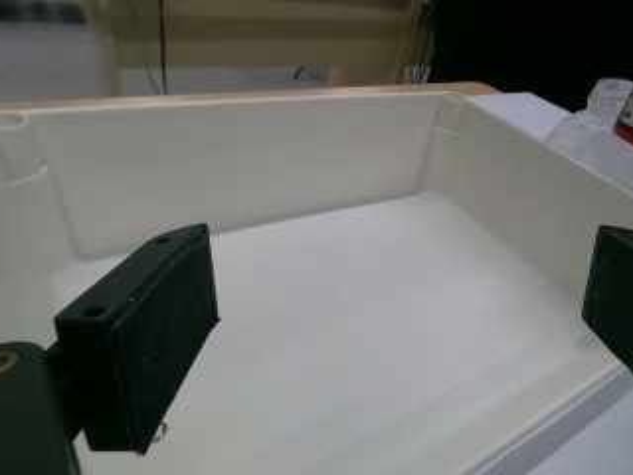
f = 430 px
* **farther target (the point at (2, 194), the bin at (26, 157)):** bin at (26, 157)
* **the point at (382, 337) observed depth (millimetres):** 229
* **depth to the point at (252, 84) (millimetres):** 2414
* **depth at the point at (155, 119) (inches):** 9.1
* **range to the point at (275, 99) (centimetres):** 25.8
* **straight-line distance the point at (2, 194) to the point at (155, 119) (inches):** 3.1
